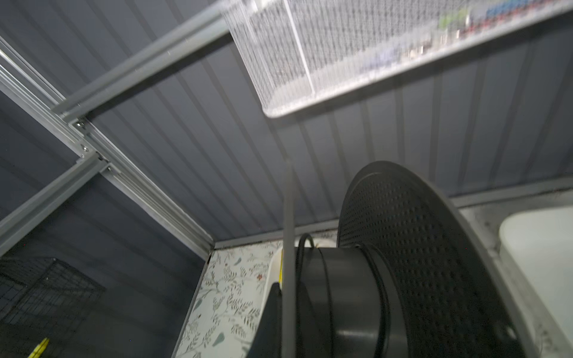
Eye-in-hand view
the spot at pixel x=269, y=345 camera distance (mm) ... 61
the spool at pixel x=418, y=263 depth from viewpoint (mm) ... 93
the spot at pixel x=106, y=134 depth from viewpoint (mm) ... 440
